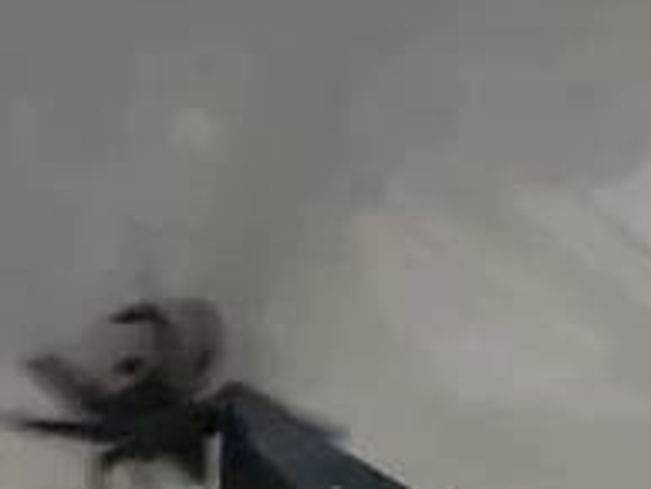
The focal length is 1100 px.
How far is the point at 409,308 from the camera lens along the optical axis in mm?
117

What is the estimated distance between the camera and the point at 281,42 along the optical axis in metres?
0.10

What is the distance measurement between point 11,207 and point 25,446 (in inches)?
1.20

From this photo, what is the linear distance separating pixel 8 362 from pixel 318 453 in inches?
1.41

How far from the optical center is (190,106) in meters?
0.10

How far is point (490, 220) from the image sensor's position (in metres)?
0.11

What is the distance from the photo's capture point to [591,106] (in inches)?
4.30

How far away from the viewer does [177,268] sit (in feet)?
0.36

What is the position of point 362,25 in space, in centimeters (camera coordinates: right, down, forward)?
(0.3, -1.9, 10.1)

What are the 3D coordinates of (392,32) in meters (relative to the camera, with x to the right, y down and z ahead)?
(0.005, -0.019, 0.102)

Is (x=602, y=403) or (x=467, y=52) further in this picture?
(x=602, y=403)

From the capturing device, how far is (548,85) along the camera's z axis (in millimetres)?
107

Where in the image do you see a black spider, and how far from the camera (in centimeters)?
(129,399), 11.7 centimeters

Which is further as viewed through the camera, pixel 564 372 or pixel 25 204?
pixel 564 372

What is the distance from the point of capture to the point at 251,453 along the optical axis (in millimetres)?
98

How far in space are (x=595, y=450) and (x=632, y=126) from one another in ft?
0.13

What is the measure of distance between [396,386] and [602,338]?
0.069ft
